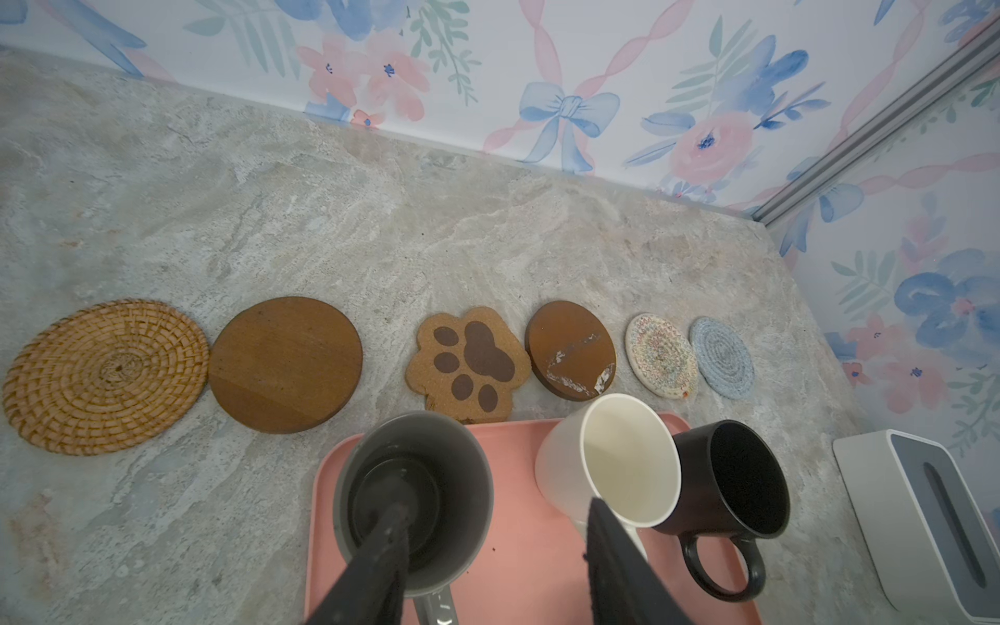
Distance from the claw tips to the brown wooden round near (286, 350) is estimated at 0.252 m.
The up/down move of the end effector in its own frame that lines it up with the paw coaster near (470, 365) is 0.100 m down.
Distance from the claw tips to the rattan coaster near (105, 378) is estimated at 0.304 m.
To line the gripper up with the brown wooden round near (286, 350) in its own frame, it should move 0.166 m left and 0.061 m down.
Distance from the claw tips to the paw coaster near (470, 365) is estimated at 0.238 m.
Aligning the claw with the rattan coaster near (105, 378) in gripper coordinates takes 0.266 m left and 0.056 m down.
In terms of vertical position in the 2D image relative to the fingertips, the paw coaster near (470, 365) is further up.
